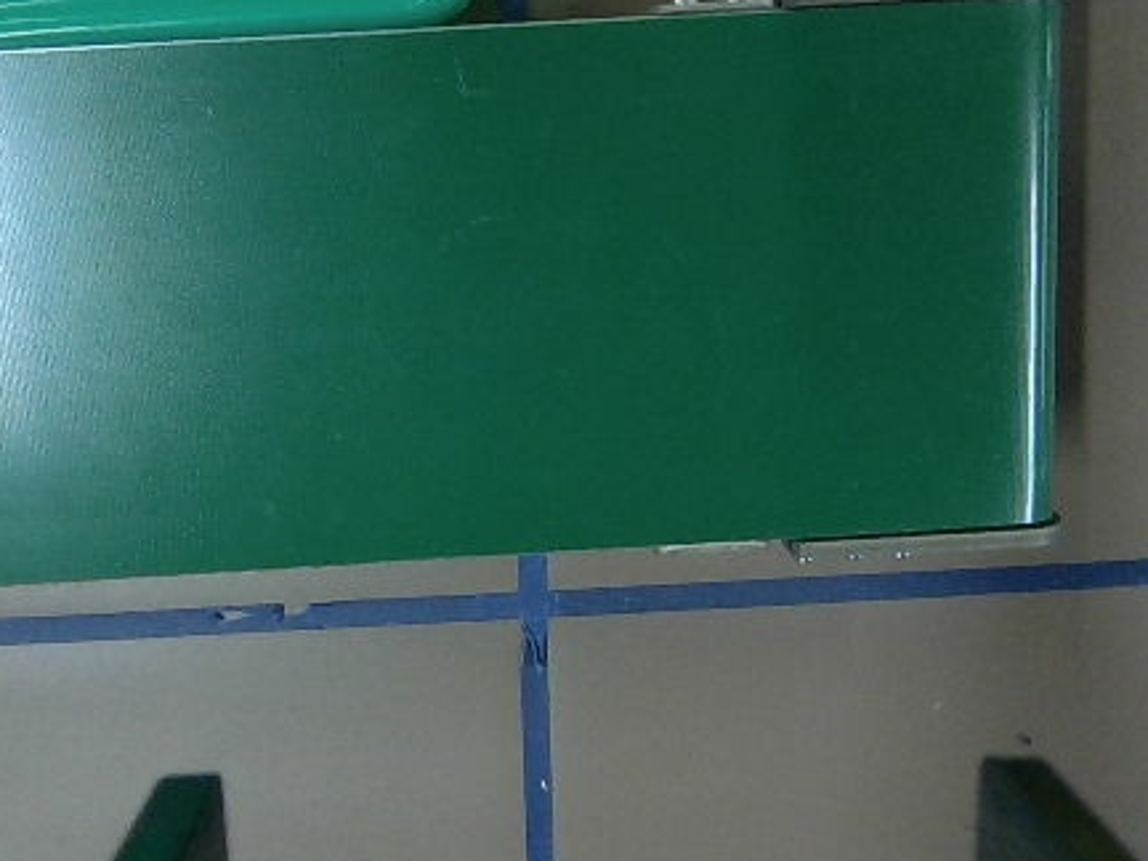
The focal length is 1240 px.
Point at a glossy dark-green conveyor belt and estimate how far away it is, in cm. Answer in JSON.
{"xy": [652, 280], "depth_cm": 34.4}
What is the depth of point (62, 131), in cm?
33.6
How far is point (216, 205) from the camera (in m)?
0.34
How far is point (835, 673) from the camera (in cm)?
44.1
